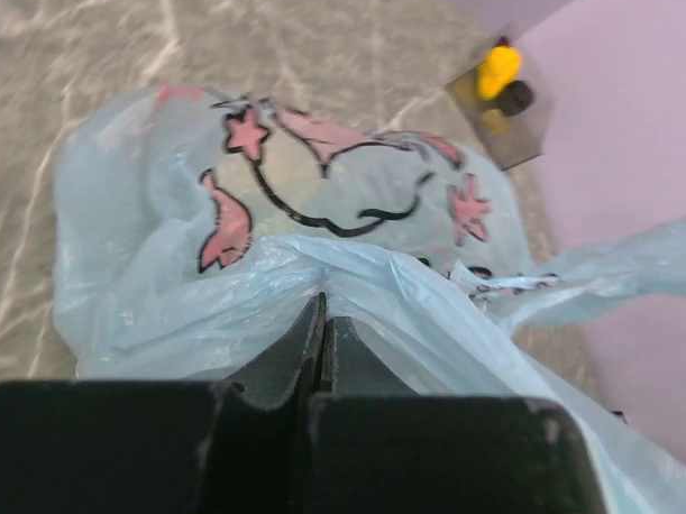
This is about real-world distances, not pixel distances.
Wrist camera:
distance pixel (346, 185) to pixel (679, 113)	679 mm.
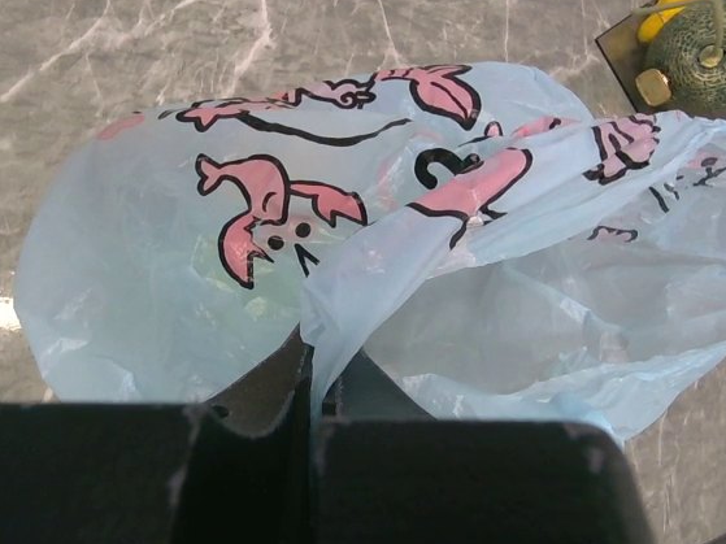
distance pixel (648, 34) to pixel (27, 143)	647 mm.
